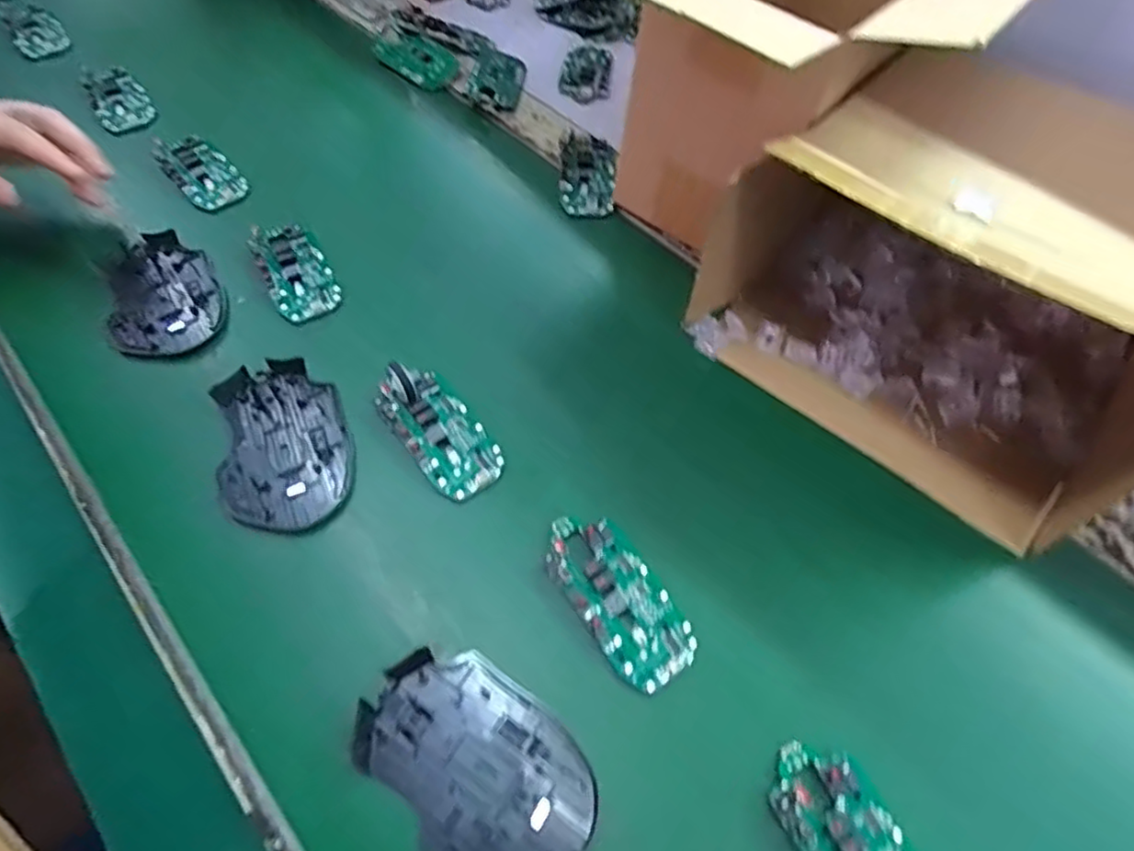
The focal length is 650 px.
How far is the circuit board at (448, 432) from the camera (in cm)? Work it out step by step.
Opposite edges: (387, 364), (485, 489)
Real span ≈ 9.5 cm
Apparent span = √((485 − 387)² + (489 − 364)²) = 159 px
Distance from the camera = focal length × real span / apparent span = 650 × 9.5 / 159 = 38.8 cm
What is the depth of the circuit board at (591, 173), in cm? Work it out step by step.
Opposite edges: (589, 134), (585, 218)
Real span ≈ 6.9 cm
Apparent span = √((589 − 585)² + (218 − 134)²) = 84 px
Distance from the camera = focal length × real span / apparent span = 650 × 6.9 / 84 = 53.4 cm
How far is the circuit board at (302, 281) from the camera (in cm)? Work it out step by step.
Opposite edges: (275, 227), (318, 319)
Real span ≈ 7.3 cm
Apparent span = √((318 − 275)² + (319 − 227)²) = 102 px
Distance from the camera = focal length × real span / apparent span = 650 × 7.3 / 102 = 46.5 cm
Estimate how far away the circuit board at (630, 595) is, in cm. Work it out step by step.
Opposite edges: (557, 519), (675, 677)
Real span ≈ 10.5 cm
Apparent span = √((675 − 557)² + (677 − 519)²) = 197 px
Distance from the camera = focal length × real span / apparent span = 650 × 10.5 / 197 = 34.6 cm
